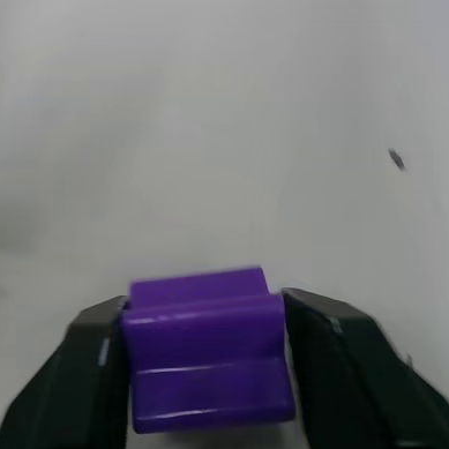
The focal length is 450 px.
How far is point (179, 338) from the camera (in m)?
0.084
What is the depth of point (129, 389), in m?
0.088
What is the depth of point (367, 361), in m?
0.066
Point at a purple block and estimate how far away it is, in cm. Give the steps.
Position in the image: (203, 361)
Edge pixels: (129, 359), (284, 343)
Size in the image = √((284 − 129)² + (359 − 343)²) = 156 px
Real size ≈ 3.0 cm
Depth = focal length × real size / size in the image = 450 × 3.0 / 156 = 8.7 cm
